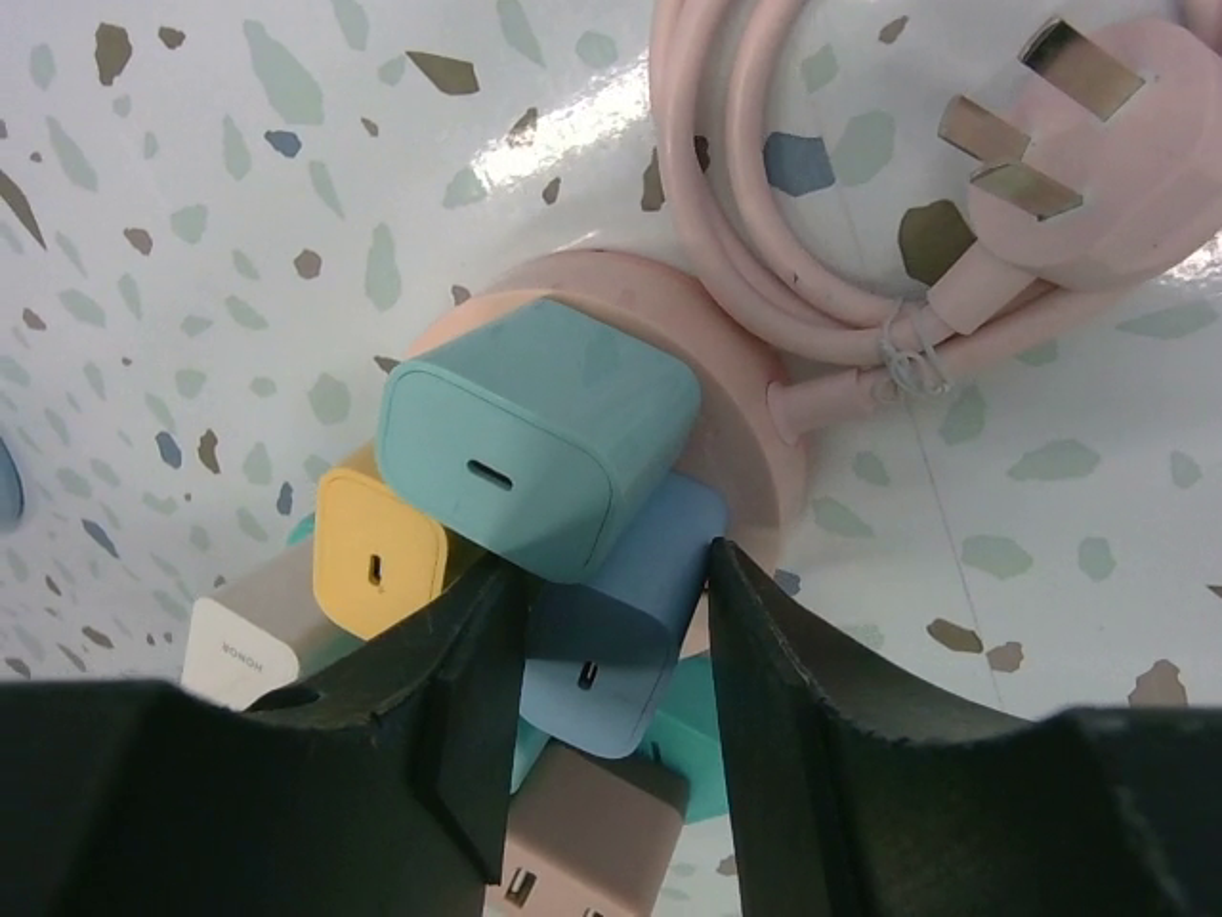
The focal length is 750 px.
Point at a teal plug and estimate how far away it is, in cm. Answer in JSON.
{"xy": [531, 430], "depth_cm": 11.0}
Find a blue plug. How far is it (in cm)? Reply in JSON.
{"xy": [604, 639], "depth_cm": 12.8}
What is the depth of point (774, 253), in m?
0.15
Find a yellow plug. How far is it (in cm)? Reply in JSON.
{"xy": [384, 558], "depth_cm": 13.7}
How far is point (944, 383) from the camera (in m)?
0.15
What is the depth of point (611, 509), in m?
0.11
